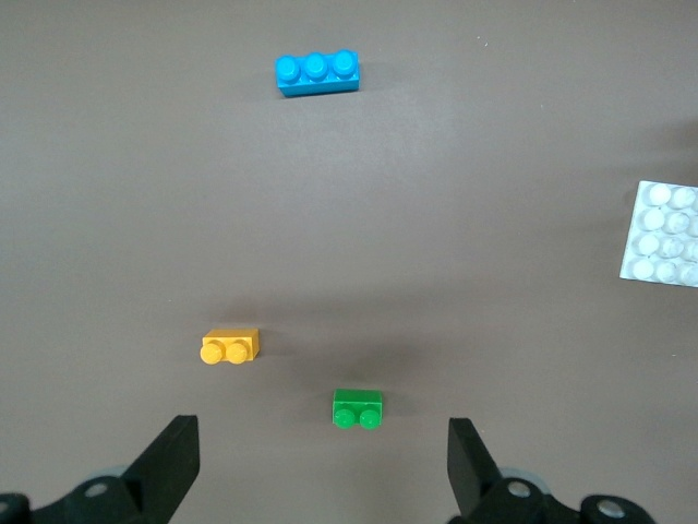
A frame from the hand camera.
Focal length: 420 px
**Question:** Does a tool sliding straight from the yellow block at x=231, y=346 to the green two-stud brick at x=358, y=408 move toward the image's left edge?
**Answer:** no

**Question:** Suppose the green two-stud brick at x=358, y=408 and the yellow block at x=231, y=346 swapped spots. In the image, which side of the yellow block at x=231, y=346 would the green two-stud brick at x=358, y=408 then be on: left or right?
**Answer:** left

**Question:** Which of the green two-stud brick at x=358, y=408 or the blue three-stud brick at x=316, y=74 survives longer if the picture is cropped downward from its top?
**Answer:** the green two-stud brick

